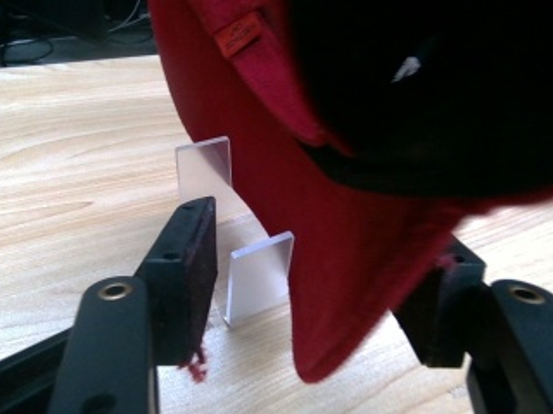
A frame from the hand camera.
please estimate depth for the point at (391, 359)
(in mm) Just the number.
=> 192
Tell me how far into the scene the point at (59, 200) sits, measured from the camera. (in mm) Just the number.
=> 227
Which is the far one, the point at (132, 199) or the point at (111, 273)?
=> point at (132, 199)
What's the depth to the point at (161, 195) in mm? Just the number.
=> 241
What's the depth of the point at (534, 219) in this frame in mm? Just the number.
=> 273
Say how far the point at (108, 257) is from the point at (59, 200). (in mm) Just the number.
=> 56
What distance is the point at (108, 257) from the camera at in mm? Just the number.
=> 206
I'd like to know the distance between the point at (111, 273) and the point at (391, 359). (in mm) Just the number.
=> 155
